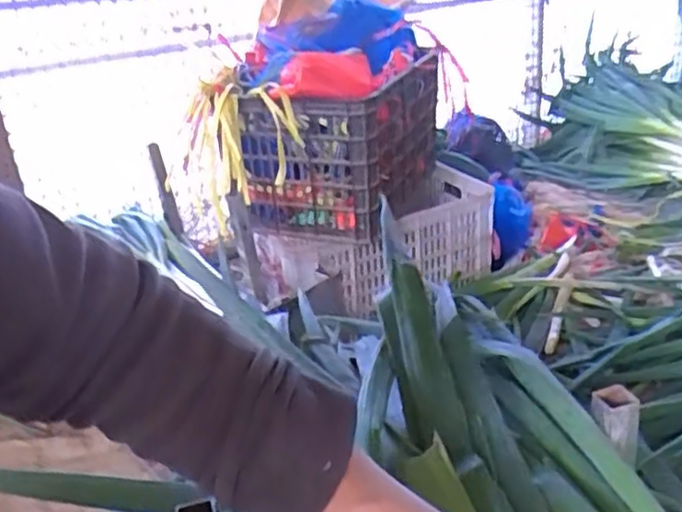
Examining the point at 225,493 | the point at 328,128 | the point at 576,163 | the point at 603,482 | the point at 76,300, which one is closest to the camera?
the point at 76,300

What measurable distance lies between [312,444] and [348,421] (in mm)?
25

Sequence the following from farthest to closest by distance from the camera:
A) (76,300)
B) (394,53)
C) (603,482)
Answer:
(394,53) > (603,482) > (76,300)

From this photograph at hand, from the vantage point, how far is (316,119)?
130.9cm

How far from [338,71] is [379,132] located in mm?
152

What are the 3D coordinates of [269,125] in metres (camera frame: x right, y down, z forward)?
(-0.131, -0.238, 1.319)

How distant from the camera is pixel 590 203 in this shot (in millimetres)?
2170

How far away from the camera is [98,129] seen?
1847 mm

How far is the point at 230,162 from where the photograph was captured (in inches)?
52.82

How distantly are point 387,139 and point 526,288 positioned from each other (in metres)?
0.46

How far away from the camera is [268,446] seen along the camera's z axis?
1.118ft

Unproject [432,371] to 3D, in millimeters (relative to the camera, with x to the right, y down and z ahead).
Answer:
(67, 86, 536)

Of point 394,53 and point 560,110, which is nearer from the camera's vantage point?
point 394,53

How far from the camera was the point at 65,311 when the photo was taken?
0.31 meters

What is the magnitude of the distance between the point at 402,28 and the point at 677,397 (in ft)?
3.08

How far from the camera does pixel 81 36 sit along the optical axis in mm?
1664

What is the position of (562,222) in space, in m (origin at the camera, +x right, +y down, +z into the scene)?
(0.590, -0.089, 1.926)

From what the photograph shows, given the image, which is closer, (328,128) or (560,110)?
(328,128)

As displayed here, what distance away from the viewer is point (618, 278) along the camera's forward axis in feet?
5.43

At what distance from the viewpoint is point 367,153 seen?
1.31m

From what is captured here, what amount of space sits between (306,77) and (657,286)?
0.88 meters

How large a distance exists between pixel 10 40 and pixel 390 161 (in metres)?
0.92

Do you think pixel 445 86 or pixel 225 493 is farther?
pixel 445 86
